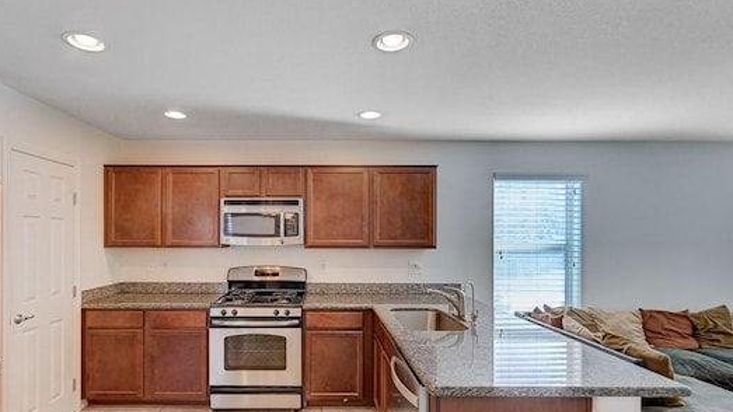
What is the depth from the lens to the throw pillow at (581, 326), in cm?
346.7
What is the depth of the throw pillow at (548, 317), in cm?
344.8
